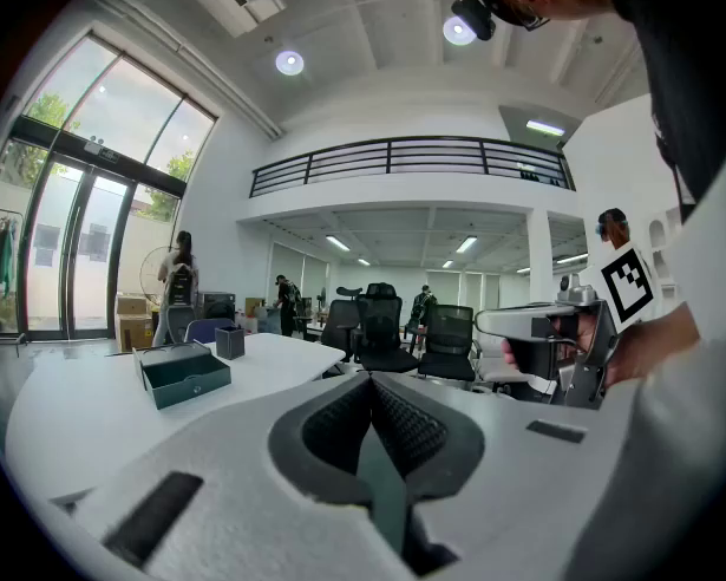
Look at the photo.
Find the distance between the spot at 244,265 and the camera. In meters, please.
3.974m
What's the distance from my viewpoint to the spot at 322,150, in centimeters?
309.1cm
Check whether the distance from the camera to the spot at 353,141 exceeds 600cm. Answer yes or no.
no
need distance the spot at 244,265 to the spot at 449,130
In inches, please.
210.5in
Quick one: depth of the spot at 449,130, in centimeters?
237.2cm
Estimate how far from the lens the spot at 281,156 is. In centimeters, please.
355.0cm
